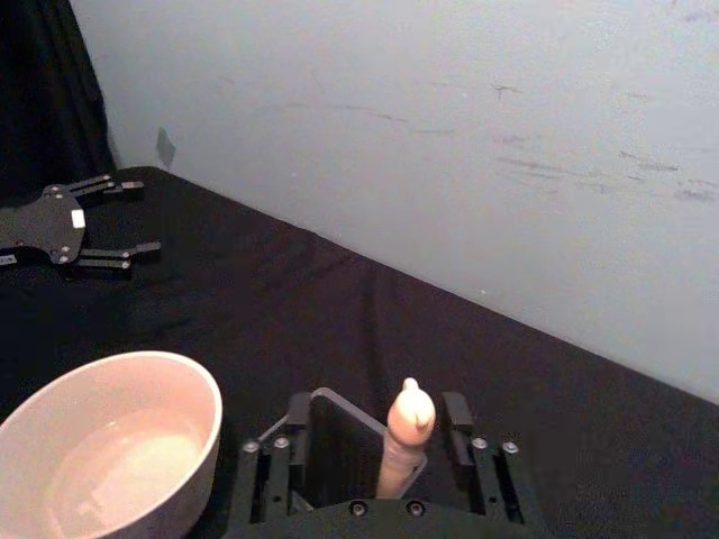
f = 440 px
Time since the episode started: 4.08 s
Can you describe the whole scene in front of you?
A table covered in black cloth stands against a pale, scuffed wall, with a light pinkish bowl at the lower left. A dark tray-like item and a pale object with a rounded, knobbed top are near my gripper's fingers. Another black robot gripper reaches in from the left, near a dark curtain.
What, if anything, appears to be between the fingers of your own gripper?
A pale object with a rounded, knobbed top appears between my fingers, though I can't tell whether they are touching it.
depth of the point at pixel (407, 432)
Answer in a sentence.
Relative to the camera, the point at pixel (407, 432) sits at a depth of 6.3 inches.
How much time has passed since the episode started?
4.08 s have passed since the episode started.
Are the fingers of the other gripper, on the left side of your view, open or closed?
The fingers of that gripper are open.
